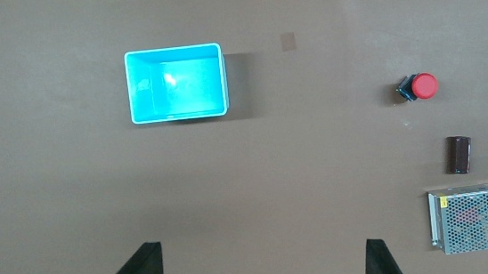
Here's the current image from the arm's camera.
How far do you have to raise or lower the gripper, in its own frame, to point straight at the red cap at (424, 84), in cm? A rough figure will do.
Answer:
up by 8 cm
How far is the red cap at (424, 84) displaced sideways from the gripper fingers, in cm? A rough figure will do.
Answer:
right by 21 cm
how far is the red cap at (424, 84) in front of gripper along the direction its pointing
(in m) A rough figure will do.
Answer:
0.36 m
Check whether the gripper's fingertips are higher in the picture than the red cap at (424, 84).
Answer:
no
